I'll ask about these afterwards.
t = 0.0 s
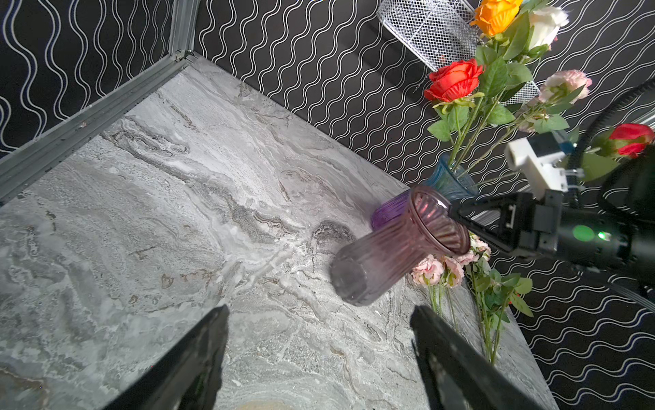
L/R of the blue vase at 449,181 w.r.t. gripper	right
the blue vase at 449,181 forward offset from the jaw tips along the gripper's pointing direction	334 mm
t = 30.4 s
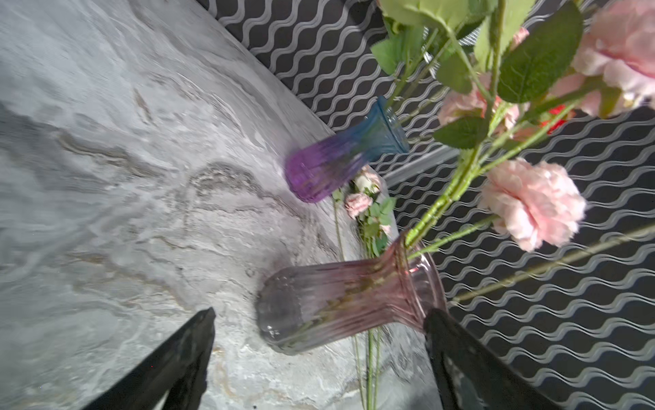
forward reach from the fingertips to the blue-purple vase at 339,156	333 mm
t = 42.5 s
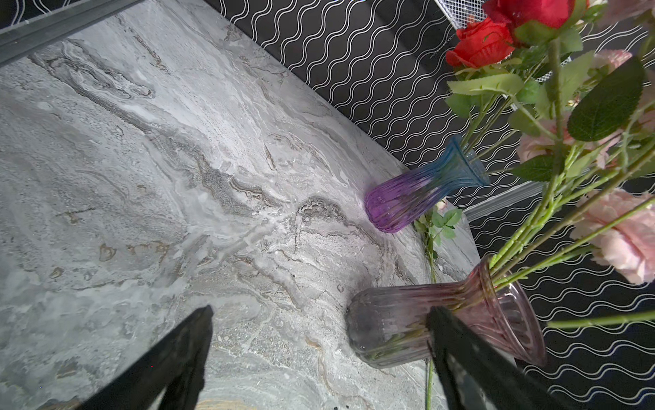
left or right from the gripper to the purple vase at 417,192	right
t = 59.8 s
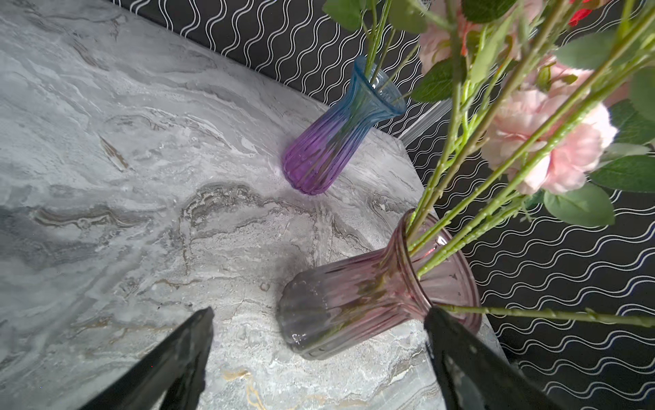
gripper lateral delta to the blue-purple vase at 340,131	right: 28 mm
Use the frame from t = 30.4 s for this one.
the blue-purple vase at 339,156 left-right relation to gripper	right
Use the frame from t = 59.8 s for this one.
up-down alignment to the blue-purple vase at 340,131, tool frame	up: 8 mm
